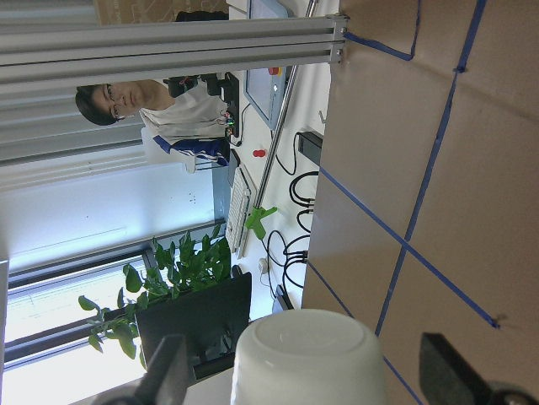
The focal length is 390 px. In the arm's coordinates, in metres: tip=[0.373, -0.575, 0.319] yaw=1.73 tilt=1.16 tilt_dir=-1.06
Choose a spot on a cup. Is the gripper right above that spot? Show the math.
Cup: at (306, 359)
Where the gripper would land: (300, 343)
Error right in the picture ≈ 0.022 m
Error up in the picture ≈ 0.016 m (measured in the arm's xy plane; from this camera angle, the point appears below the landing spot)
Picture right, in the arm's axes = (cos(yaw), sin(yaw)) = (cos(1.73), sin(1.73)) = (-0.159, 0.987)
Picture up, in the arm's axes = (-sin(yaw), cos(yaw)) = (-0.987, -0.159)
Move = error right × picture right + error up × picture up = 0.022 × (-0.159, 0.987) + 0.016 × (-0.987, -0.159) = (-0.019, 0.019) m
Target = tip + move = (0.373, -0.575) + (-0.019, 0.019) = (0.354, -0.556) m
Distance to move = √((-0.019)² + 0.019²) = 0.027 m
Lined up (within 0.02 m)? 0.027 ≥ 0.02, so no
